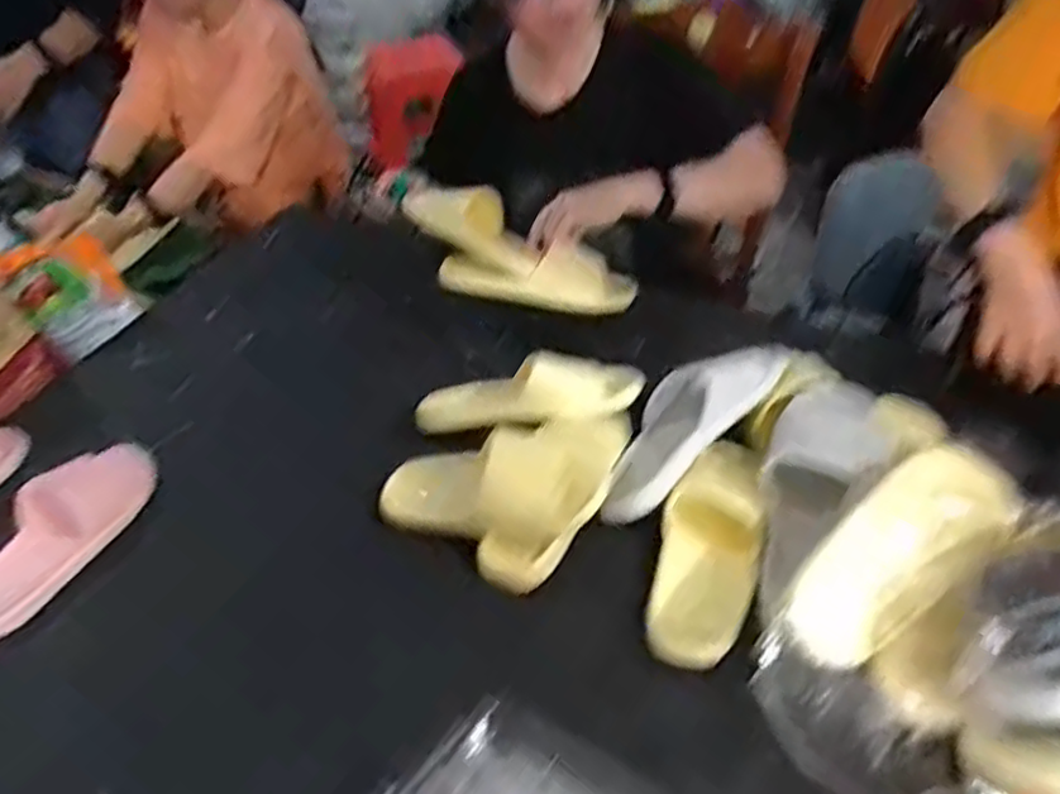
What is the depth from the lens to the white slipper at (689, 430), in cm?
85.3
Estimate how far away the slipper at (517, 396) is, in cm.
90.2
